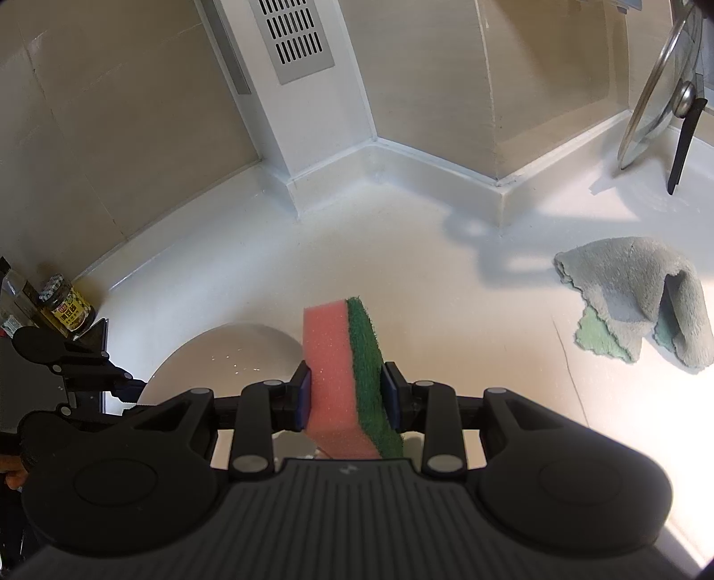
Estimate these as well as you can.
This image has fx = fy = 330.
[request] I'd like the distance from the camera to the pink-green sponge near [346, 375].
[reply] 11.9 centimeters
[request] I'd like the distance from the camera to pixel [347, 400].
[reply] 11.3 centimeters
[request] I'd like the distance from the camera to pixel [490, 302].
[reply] 26.1 centimeters
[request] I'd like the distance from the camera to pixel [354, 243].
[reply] 36.6 centimeters
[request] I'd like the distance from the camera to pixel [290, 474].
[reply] 5.5 centimeters
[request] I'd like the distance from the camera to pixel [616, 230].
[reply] 26.6 centimeters
